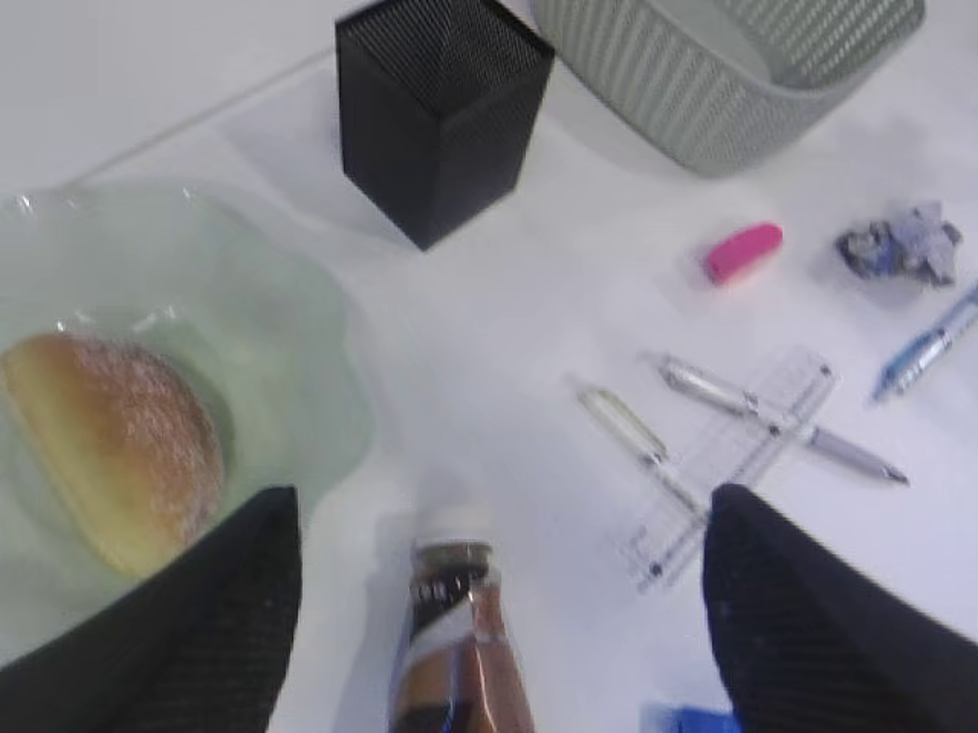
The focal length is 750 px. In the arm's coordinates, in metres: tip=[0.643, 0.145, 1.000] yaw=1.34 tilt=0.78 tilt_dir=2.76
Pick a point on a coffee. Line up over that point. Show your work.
Coffee: pixel (459, 643)
Going straight down, the gripper lands at: (422, 609)
Offset right in the image ≈ 0.014 m
Offset up in the image ≈ -0.012 m
Image right, in the arm's axes = (cos(yaw), sin(yaw)) = (cos(1.34), sin(1.34)) = (0.229, 0.973)
Image up, in the arm's axes = (-sin(yaw), cos(yaw)) = (-0.973, 0.229)
Move = offset right · image right + offset up · image up = 0.014 · (0.229, 0.973) + (-0.012) · (-0.973, 0.229) = (0.015, 0.011) m
Target = tip + move = (0.643, 0.145) + (0.015, 0.011) = (0.658, 0.156) m
Distance to move = √(0.015² + 0.011²) = 0.019 m
Already lined up (within 0.02 m)? 0.019 < 0.02, so yes
